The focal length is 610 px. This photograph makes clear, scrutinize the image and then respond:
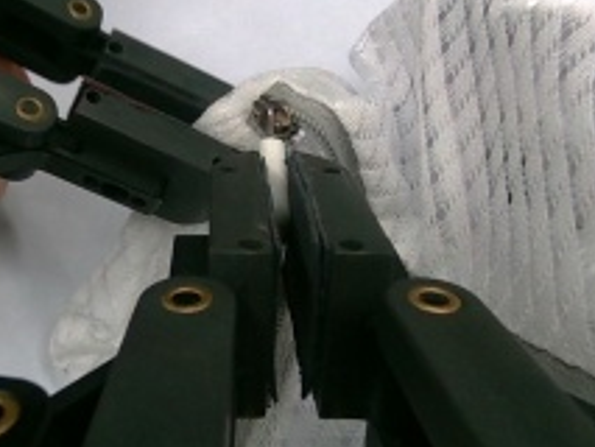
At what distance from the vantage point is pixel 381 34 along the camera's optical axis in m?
0.146

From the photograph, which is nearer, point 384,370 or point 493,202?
point 384,370

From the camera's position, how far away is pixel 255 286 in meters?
0.078

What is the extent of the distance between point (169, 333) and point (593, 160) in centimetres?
8.3

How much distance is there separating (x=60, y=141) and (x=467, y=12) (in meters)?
0.089

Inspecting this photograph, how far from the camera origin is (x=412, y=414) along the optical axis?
0.231ft

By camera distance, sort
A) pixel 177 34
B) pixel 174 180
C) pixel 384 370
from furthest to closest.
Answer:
1. pixel 177 34
2. pixel 174 180
3. pixel 384 370

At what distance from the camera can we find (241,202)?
91 millimetres

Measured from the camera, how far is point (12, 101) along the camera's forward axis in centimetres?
9.9

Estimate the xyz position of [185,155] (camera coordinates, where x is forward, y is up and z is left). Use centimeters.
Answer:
(10.9, 1.3, 2.1)

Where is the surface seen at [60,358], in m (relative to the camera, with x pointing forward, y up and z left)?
(0.137, -0.032, 0.055)

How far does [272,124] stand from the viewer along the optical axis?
11.8 centimetres

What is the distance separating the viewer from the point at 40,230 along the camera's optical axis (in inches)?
6.74

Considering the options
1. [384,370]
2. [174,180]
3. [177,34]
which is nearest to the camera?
[384,370]

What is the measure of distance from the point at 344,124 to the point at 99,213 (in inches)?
3.43

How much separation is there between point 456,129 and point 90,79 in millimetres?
79

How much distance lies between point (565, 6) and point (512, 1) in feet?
0.034

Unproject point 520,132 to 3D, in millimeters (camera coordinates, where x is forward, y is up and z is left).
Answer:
(123, 18, -43)

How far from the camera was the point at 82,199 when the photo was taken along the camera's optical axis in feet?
0.584

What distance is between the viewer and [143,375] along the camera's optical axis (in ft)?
0.189

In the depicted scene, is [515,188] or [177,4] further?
[177,4]

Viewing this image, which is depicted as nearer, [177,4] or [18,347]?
[18,347]

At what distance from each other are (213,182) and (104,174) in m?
0.031
